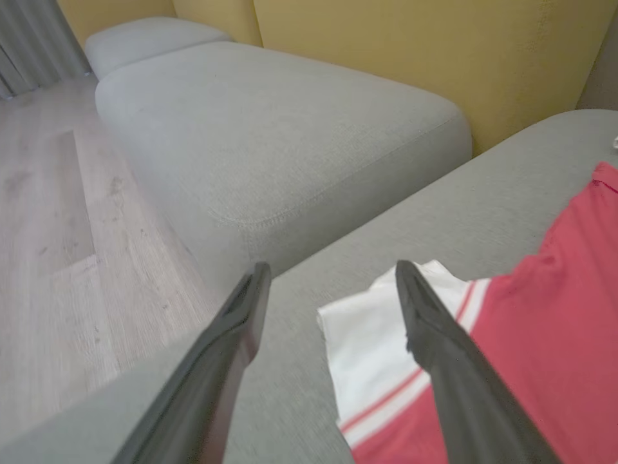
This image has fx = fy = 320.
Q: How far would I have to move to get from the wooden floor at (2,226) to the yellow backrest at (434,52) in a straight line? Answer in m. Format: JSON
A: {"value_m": 1.478}
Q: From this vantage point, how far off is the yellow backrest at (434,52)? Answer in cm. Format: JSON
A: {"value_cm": 66.3}
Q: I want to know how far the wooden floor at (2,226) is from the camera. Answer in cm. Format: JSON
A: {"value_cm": 113.6}
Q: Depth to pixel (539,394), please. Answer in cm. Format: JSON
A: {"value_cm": 17.5}
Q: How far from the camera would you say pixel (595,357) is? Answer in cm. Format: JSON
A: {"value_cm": 18.2}
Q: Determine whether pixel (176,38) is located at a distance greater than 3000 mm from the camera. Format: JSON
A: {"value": false}
